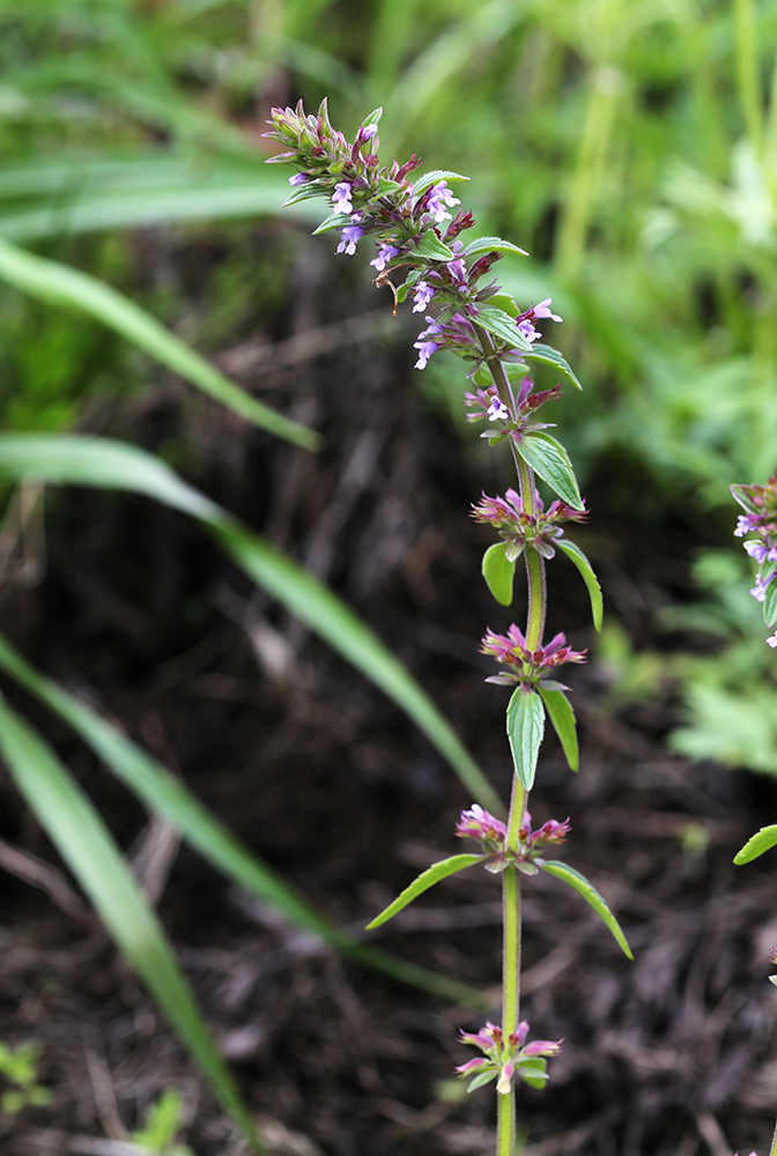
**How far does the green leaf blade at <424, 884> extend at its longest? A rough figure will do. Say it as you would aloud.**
two centimetres

